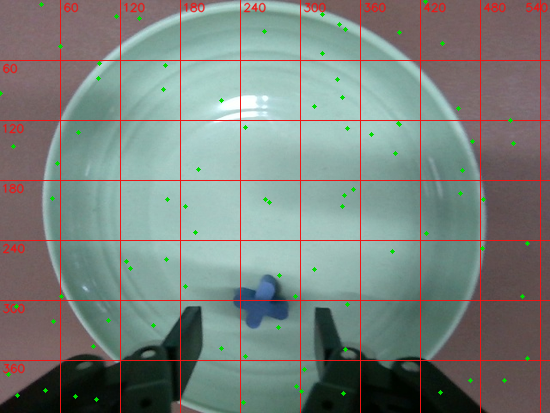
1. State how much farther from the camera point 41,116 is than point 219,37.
0.032 metres
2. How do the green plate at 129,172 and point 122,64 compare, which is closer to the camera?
point 122,64
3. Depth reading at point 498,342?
0.185 metres
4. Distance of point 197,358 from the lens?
0.150 metres
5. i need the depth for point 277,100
0.154 metres
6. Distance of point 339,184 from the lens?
0.162 metres
